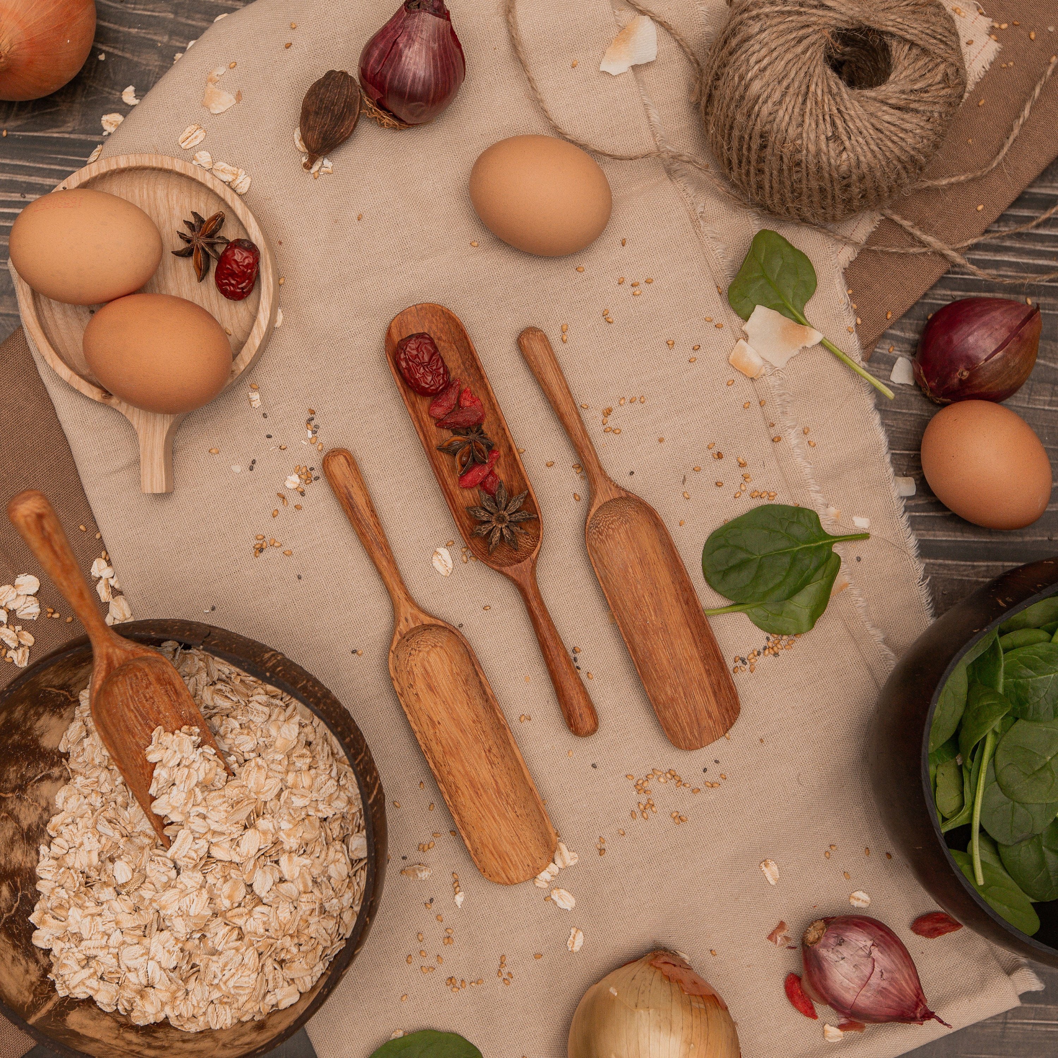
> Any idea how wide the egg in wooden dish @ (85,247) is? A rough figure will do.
Around 4 centimeters, I'd say.
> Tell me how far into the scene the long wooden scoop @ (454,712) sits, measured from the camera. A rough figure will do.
Depth: 42 centimeters.
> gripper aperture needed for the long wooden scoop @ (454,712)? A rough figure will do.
About 4 centimeters.
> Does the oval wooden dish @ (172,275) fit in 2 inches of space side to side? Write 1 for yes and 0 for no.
0
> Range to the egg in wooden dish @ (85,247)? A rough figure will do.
38 centimeters, roughly.
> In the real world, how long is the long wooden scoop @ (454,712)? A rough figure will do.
Approximately 19 centimeters.
